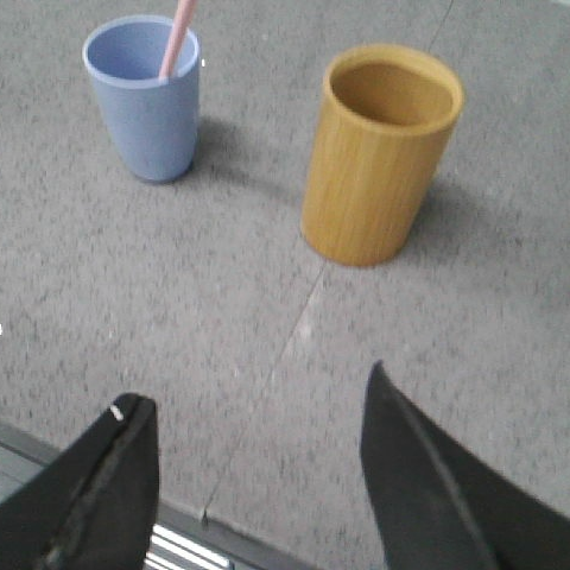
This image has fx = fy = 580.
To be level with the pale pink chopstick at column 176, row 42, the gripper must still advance 28.7 centimetres.
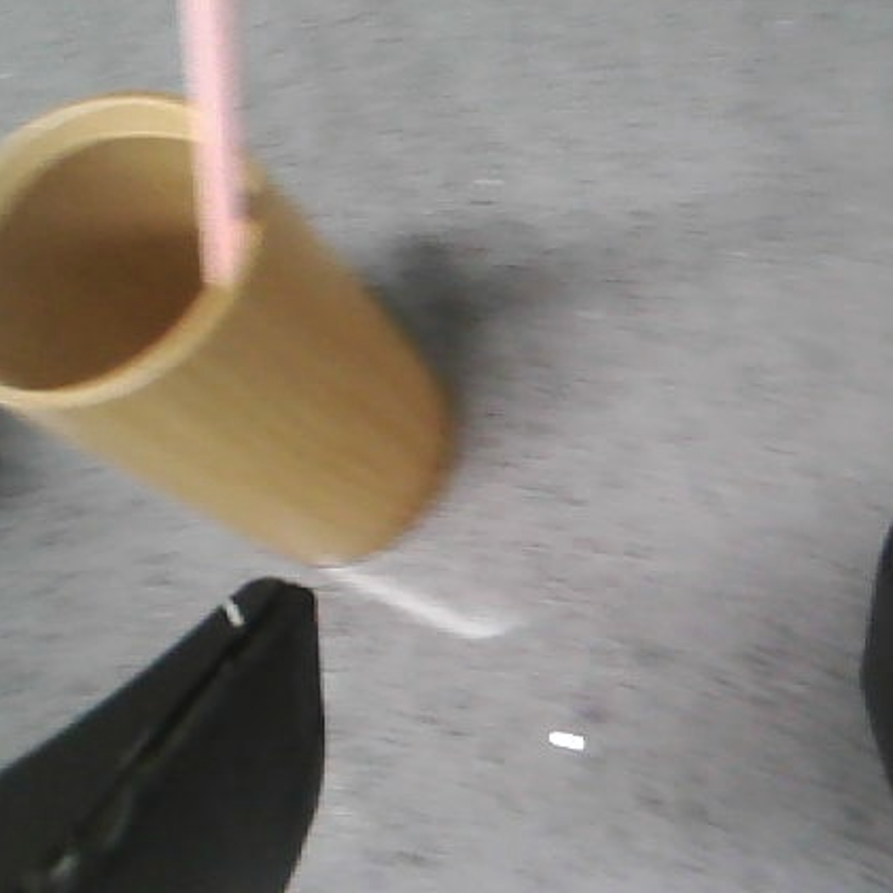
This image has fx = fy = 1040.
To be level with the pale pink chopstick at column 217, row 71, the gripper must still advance 9.4 centimetres.
